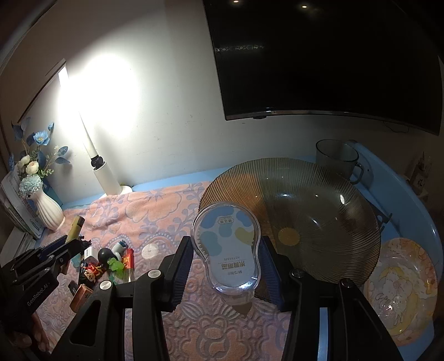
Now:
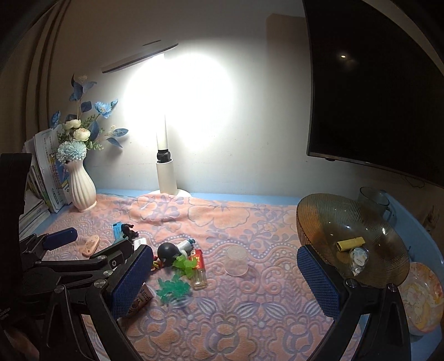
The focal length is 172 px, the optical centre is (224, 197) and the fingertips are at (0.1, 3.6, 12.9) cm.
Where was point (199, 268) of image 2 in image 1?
[128, 268]
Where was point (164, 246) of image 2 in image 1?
[101, 251]
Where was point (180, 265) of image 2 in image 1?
[112, 268]
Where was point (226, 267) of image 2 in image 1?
[151, 264]
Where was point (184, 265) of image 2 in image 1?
[114, 268]
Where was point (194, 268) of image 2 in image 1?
[123, 269]
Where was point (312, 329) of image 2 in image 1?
[229, 335]
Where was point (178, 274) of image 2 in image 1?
[111, 277]
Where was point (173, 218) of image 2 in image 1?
[114, 219]
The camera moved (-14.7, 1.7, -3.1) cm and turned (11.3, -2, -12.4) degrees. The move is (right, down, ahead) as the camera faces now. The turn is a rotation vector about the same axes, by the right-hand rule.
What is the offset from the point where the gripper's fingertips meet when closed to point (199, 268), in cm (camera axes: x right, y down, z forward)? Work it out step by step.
Match in image 1: (128, 268)
Lens distortion: too large to triangulate
Depth ~ 25.8 cm
Right of the camera ~ -3.9 cm
Down from the camera ~ 11.5 cm
Offset = (right, down, depth) - fingertips = (-3.9, 11.5, 25.8) - (0.1, 3.6, 12.9) = (-4.0, 7.9, 12.9) cm
Between the fingers? no
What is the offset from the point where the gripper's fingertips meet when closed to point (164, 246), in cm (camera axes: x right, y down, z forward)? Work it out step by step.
Match in image 1: (101, 251)
Lens distortion: too large to triangulate
Depth ~ 26.9 cm
Right of the camera ~ -10.1 cm
Down from the camera ~ 8.3 cm
Offset = (right, down, depth) - fingertips = (-10.1, 8.3, 26.9) - (0.1, 3.6, 12.9) = (-10.2, 4.7, 14.0) cm
Between the fingers? no
